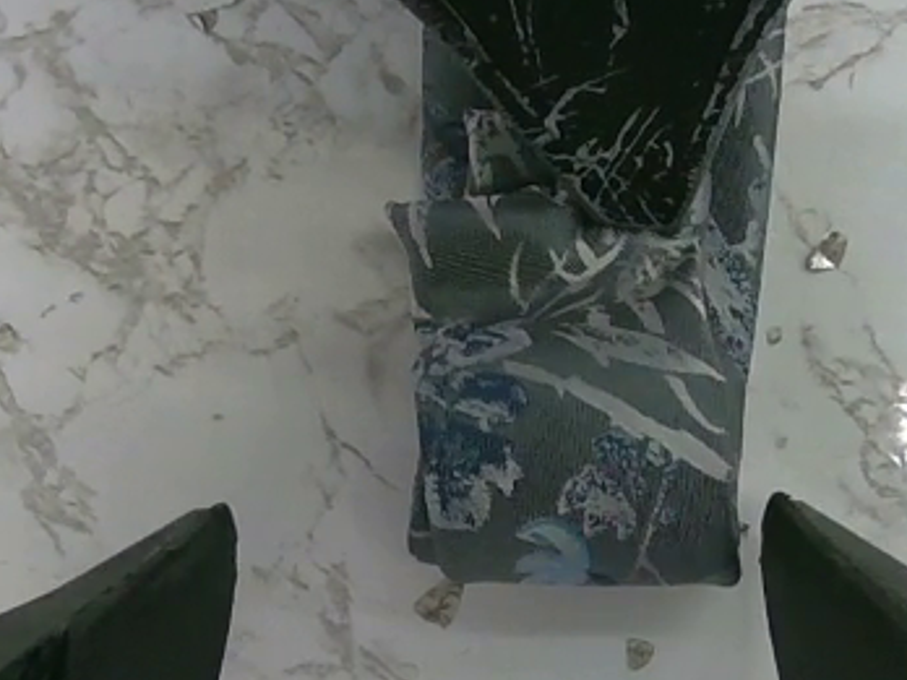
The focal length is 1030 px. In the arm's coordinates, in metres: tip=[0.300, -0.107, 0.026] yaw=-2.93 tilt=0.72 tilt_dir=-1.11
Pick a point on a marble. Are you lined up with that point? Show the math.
Marble: pixel (37, 121)
Where the gripper would land if lowered straight down: (496, 527)
Gap right in the picture ≈ -0.080 m
Gap up in the picture ≈ 0.061 m
Picture right, in the arm's axes = (cos(yaw), sin(yaw)) = (cos(-2.93), sin(-2.93)) = (-0.978, -0.210)
Picture up, in the arm's axes = (-sin(yaw), cos(yaw)) = (0.210, -0.978)
Move = gap right × picture right + gap up × picture up = -0.080 × (-0.978, -0.210) + 0.061 × (0.210, -0.978) = (0.091, -0.043) m
Target = tip + move = (0.300, -0.107) + (0.091, -0.043) = (0.391, -0.150) m
Distance to move = √(0.091² + (-0.043)²) = 0.101 m
Lined up (within 0.02 m)? 0.101 ≥ 0.02, so no
